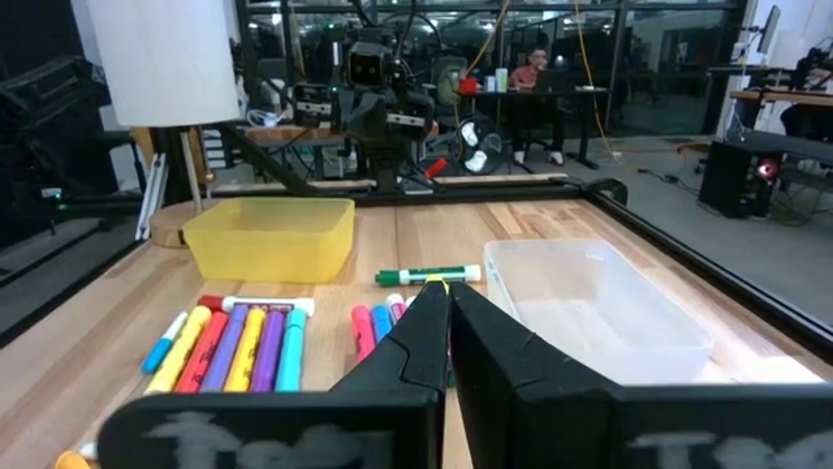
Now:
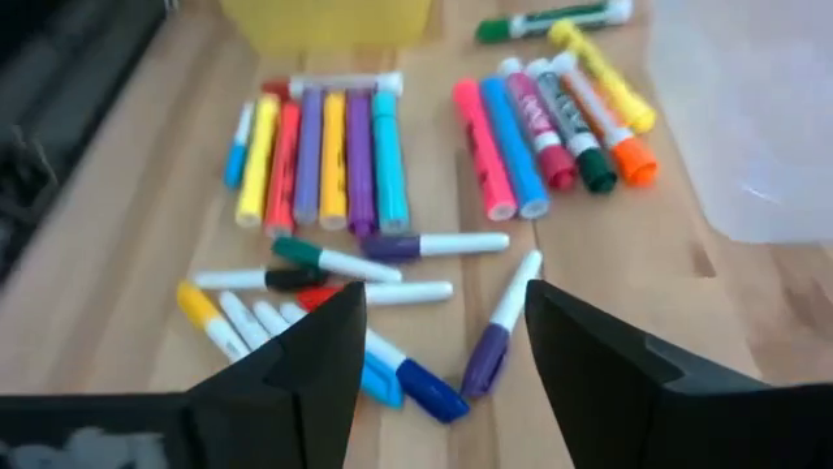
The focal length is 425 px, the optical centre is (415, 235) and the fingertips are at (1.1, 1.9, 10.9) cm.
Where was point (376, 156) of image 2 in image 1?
[281, 354]
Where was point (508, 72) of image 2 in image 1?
[392, 302]
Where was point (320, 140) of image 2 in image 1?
[238, 339]
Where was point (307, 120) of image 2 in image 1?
[231, 325]
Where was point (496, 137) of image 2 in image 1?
[376, 344]
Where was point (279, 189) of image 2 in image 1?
[191, 373]
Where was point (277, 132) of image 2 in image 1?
[203, 332]
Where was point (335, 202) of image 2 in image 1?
[238, 383]
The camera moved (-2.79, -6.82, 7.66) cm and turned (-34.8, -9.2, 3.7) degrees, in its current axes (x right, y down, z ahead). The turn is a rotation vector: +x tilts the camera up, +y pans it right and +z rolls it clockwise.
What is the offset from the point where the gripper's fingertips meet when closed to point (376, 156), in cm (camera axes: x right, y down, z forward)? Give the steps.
Same point in image 1: (281, 354)
Lens distortion: small
Corrected for the turn = (281, 354) rotated by (34.8, 9.2, -3.7) degrees = (353, 94)
Shift in y = 94 - 156 = -62 px
Pixels from centre = 94 - 235 = -141 px
Depth = (focal length * move down - pixels from centre * move ahead) / shift = (425 * (-6.82) - (-141) * 7.66) / (-62) = (-2898.5 - (-1080.06)) / (-62) = -1818.44 / (-62) = 29.3 cm
Right of the camera = (x - centre x) * depth / focal length = (376 - 415) * 29.3 / 425 = -2.7 cm
Down from the camera = (y - centre y) * depth / focal length = (156 - 235) * 29.3 / 425 = -5.4 cm
Offset = (right, down, depth) - fingertips = (-2.7, -5.4, 29.3) - (1.1, 1.9, 10.9) = (-3.8, -7.3, 18.4) cm
Between the fingers? no
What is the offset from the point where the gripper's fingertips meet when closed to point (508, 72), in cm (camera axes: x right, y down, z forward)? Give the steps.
Same point in image 1: (392, 302)
Lens distortion: small
Corrected for the turn = (392, 302) rotated by (34.8, 9.2, -3.7) degrees = (459, 27)
Shift in x = 459 - 508 = -49 px
Pixels from centre = 459 - 415 = 44 px
Depth = (focal length * move right - pixels from centre * move ahead) / shift = (425 * (-2.79) - 44 * 7.66) / (-49) = (-1185.75 - 337.04) / (-49) = -1522.79 / (-49) = 31.1 cm
Right of the camera ~ 6.9 cm
Down from the camera ~ -12.1 cm
Offset = (right, down, depth) - fingertips = (6.9, -12.1, 31.1) - (1.1, 1.9, 10.9) = (5.8, -14.0, 20.2) cm
Between the fingers? no
